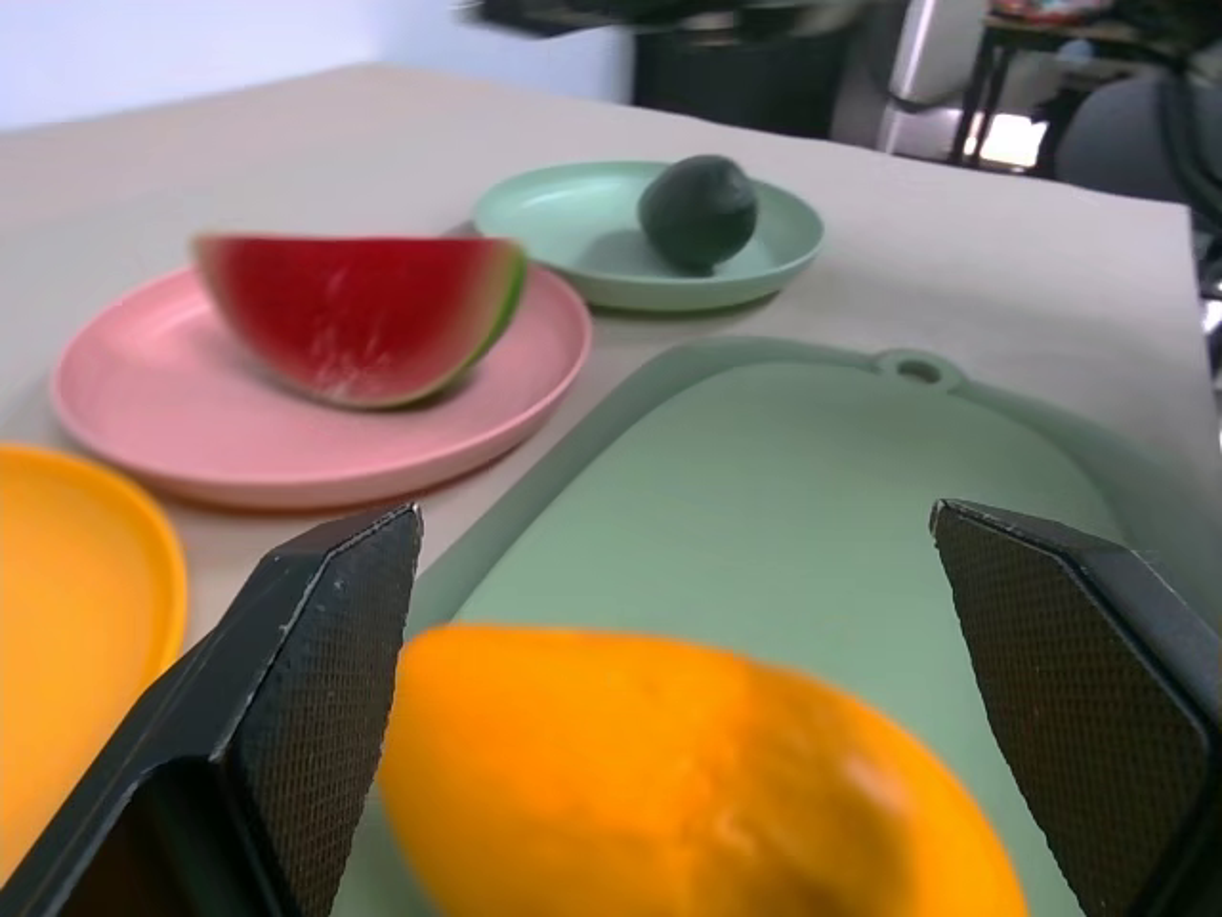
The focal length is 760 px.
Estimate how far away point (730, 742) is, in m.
0.113
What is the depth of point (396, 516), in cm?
9.2
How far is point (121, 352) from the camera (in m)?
0.300
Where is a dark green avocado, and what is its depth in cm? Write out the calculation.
Pixel: (695, 211)
Edges: (655, 256), (740, 171)
Apparent size = √((740 - 655)² + (256 - 171)²) = 120 px
Physical size ≈ 6.0 cm
Distance from the camera = focal length · physical size / apparent size = 760 · 6.0 / 120 = 38.0 cm
